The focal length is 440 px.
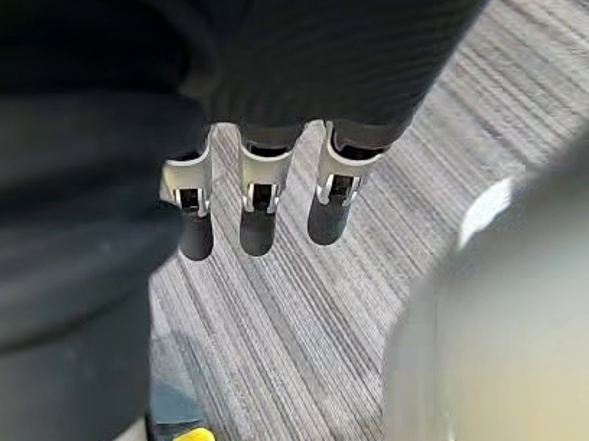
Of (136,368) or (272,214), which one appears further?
(272,214)

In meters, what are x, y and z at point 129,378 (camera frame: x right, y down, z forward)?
(-0.025, 0.024, 0.062)

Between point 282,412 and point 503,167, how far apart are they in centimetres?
44.8

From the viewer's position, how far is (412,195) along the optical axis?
0.652 meters

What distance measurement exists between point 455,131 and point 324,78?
63.4 centimetres

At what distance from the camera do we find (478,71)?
2.225 ft

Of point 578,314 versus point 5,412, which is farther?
point 578,314

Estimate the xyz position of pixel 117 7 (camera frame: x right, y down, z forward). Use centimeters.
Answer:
(-1.9, -2.2, 4.7)

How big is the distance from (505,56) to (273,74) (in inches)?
27.29

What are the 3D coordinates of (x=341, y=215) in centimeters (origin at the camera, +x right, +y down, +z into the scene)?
(1.6, -0.1, 16.3)

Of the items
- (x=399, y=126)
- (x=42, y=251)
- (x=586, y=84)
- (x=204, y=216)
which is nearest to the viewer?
(x=42, y=251)

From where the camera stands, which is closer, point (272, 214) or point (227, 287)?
point (272, 214)

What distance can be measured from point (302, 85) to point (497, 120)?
0.639 meters

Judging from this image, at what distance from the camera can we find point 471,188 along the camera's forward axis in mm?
625

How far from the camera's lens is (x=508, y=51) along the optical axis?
2.203 ft

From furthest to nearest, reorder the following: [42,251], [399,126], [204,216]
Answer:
[204,216]
[399,126]
[42,251]

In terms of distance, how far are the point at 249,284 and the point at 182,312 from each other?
0.465ft

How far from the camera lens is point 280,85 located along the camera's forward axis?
0.238 ft

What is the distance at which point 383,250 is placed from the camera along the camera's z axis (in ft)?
2.101

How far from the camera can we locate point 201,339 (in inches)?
28.14

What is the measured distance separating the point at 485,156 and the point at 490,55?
15.3 centimetres

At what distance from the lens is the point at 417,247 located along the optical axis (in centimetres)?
62.3

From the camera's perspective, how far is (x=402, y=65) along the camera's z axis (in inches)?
2.94
